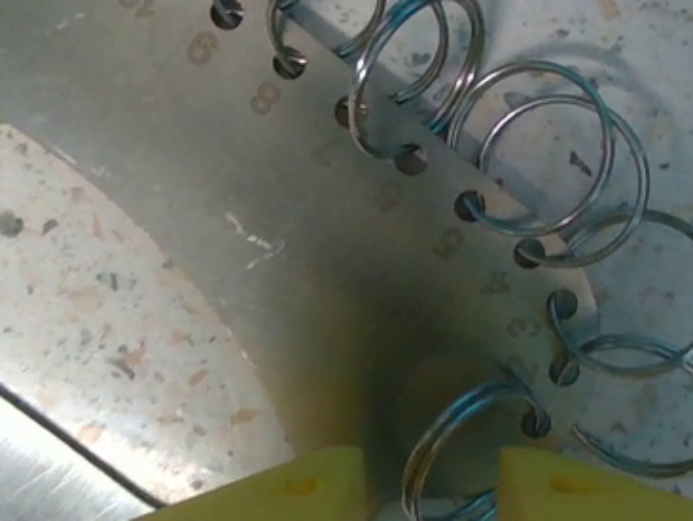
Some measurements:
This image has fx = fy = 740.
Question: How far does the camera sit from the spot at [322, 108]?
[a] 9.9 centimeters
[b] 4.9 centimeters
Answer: a

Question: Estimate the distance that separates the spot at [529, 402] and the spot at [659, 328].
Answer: 2.2 centimeters

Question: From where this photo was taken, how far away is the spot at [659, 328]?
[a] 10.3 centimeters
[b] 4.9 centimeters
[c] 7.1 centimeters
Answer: a

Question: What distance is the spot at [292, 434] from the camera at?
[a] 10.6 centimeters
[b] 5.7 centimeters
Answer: a

